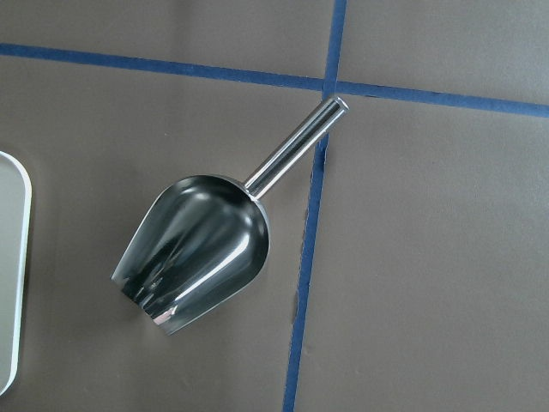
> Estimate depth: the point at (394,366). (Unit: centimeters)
35.4
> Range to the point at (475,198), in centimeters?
34.2
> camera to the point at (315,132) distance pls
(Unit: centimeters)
28.7
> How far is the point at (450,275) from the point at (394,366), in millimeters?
95
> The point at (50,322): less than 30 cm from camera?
no
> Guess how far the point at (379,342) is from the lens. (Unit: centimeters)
35.3
